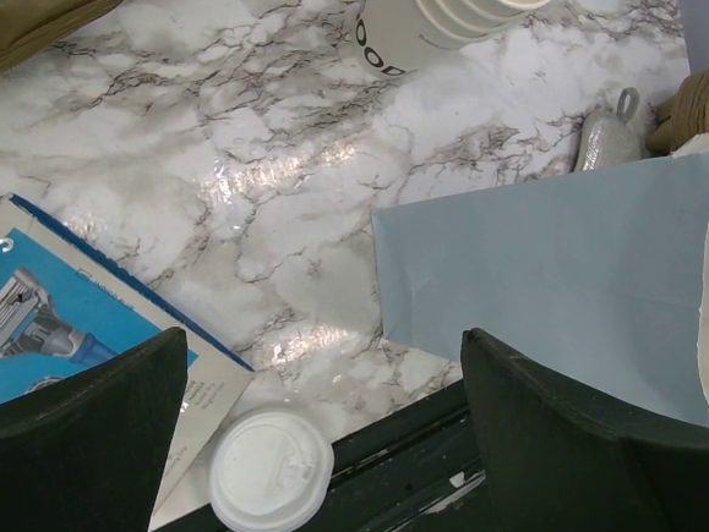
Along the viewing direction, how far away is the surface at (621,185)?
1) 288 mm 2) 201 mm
2) 201 mm

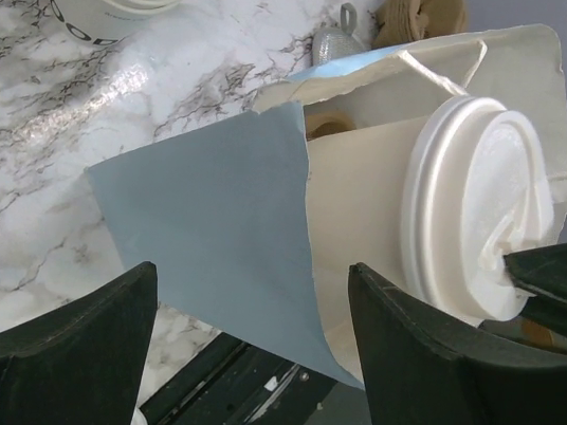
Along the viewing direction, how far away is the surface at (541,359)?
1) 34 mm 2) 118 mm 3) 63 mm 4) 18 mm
3) 63 mm

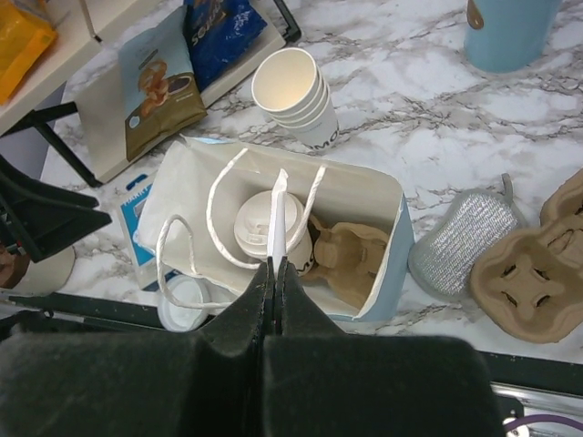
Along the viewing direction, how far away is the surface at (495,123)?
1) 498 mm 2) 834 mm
1) 498 mm

